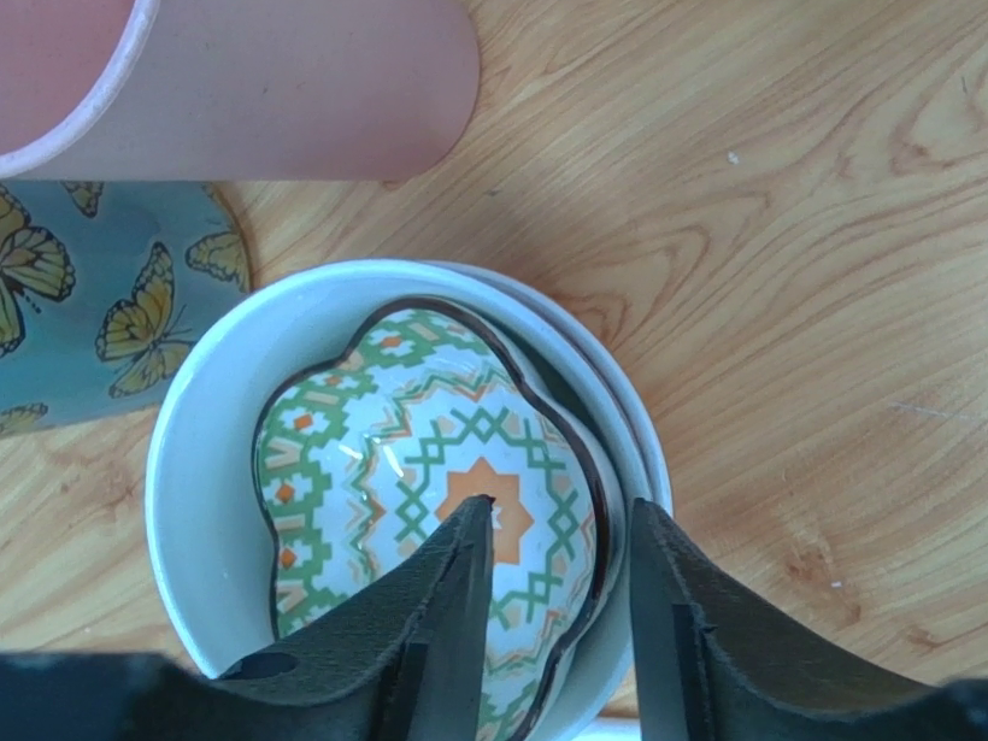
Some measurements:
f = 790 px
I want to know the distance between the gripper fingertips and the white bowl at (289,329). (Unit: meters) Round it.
0.07 meters.
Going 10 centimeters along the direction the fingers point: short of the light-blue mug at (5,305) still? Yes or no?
No.
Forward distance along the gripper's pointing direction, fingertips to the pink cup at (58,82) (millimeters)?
81 millimeters.
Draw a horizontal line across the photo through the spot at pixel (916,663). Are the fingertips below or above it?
Above.
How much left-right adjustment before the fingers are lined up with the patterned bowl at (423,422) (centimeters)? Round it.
Left by 3 centimeters.
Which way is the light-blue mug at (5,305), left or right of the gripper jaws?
Left.
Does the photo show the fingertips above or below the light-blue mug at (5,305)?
Below.
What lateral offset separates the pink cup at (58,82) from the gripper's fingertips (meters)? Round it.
Left by 0.11 meters.
